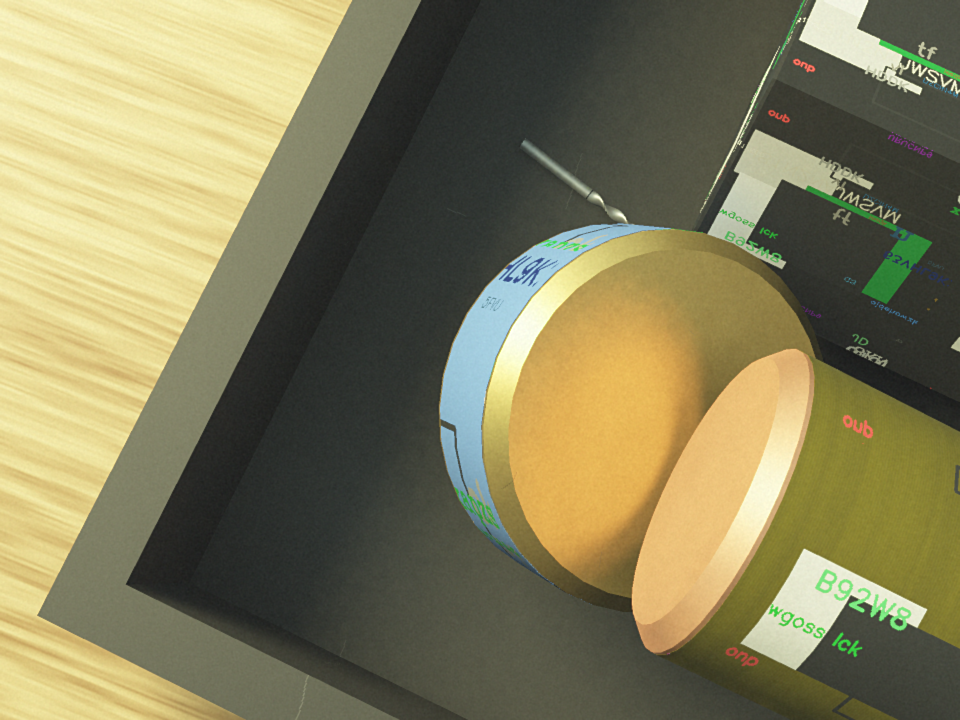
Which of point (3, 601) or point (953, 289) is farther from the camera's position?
point (3, 601)

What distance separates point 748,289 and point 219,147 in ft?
0.514

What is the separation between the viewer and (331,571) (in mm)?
402

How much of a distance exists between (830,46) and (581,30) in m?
0.106

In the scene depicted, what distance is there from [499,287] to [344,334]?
0.077 metres

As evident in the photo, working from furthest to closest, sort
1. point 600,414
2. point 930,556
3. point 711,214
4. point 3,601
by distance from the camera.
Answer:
point 3,601 → point 711,214 → point 600,414 → point 930,556

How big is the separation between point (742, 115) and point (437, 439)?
11.9 centimetres

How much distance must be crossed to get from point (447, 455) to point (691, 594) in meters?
0.083

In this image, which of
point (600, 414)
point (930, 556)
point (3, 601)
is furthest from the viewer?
point (3, 601)

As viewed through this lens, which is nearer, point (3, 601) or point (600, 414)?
point (600, 414)

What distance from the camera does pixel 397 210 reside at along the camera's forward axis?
0.414 metres

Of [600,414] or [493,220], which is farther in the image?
[493,220]

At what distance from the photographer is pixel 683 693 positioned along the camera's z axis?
39.7cm

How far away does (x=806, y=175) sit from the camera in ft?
1.110

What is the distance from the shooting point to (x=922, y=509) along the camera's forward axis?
0.923 ft

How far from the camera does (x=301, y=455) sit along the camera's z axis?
406 mm

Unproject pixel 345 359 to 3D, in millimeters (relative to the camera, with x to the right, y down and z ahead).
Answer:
(-35, 0, 409)

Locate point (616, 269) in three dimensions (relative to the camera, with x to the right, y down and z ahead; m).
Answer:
(0.029, -0.019, 0.329)

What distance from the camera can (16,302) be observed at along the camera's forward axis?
41.4 centimetres

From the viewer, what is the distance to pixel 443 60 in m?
0.409

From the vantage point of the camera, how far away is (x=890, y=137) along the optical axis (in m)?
0.321

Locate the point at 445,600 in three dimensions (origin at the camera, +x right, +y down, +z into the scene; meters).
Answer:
(-0.009, 0.062, 0.400)

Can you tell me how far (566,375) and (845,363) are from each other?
0.367 feet
